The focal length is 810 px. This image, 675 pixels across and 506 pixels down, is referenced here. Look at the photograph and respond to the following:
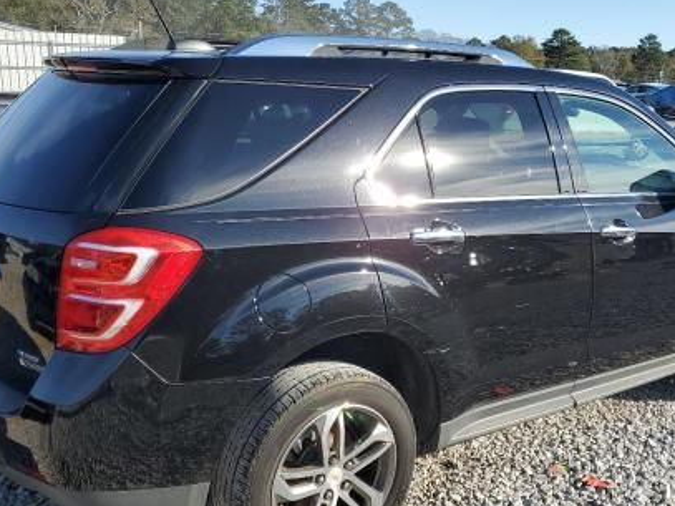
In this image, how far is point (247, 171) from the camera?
274 centimetres

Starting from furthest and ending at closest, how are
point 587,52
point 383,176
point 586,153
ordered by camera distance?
point 587,52 > point 586,153 > point 383,176

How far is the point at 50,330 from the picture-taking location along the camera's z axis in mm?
2506

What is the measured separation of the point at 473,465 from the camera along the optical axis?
3813 mm

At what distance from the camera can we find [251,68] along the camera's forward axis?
2841 mm

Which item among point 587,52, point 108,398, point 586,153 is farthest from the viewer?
point 587,52

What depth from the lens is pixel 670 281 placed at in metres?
3.96

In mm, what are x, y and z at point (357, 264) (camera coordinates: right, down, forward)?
(70, 41, 2834)

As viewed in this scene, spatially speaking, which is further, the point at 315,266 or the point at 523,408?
the point at 523,408

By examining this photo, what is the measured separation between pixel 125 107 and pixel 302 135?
0.61m

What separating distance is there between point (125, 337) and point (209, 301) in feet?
0.92

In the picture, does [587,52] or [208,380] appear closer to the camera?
[208,380]

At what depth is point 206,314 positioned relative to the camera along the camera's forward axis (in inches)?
100

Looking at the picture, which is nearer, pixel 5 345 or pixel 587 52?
pixel 5 345

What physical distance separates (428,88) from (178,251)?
1284 millimetres

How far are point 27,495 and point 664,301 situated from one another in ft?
10.1

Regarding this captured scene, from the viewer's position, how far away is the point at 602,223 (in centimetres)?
364

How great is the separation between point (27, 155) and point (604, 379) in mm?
2741

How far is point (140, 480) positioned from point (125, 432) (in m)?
0.19

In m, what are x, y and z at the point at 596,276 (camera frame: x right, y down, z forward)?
(1.17, 0.10, 3.61)

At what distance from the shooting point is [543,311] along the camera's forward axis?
135 inches

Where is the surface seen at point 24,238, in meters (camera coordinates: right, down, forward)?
(-1.00, -0.05, 2.60)

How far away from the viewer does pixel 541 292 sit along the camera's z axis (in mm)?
3402
